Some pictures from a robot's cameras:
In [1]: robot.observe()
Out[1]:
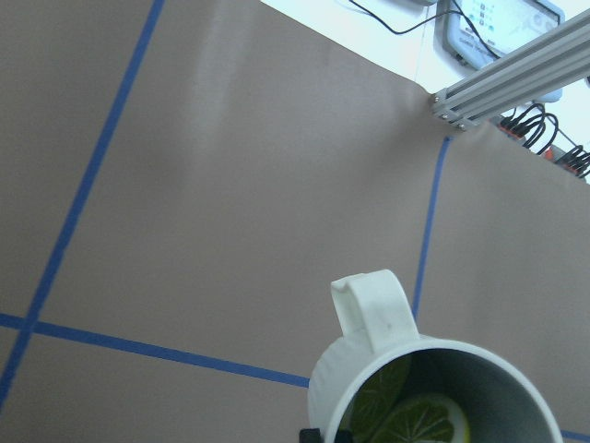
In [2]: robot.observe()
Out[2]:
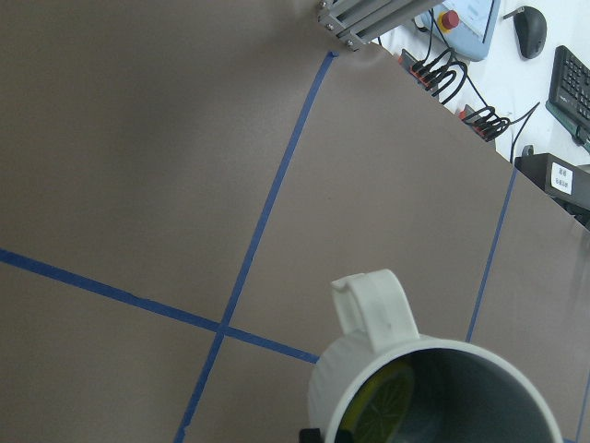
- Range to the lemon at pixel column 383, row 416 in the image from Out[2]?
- 9.2 in
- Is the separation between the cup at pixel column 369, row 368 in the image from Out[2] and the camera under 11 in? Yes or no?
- yes
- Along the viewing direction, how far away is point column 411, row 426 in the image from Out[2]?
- 9.6 in
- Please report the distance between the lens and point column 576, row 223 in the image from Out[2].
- 32.6 in
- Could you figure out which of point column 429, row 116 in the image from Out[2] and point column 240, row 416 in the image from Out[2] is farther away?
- point column 429, row 116 in the image from Out[2]
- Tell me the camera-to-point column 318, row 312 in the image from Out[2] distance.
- 20.3 in
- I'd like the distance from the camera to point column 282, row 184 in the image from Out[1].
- 18.9 in
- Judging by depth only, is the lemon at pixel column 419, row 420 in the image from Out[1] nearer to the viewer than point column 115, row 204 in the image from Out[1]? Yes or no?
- yes
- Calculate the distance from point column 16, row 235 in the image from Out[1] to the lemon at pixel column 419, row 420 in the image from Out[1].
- 13.7 in
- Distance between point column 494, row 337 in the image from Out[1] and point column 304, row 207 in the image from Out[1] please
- 13.0 in
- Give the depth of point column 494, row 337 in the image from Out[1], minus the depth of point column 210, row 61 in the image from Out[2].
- 5.6 in
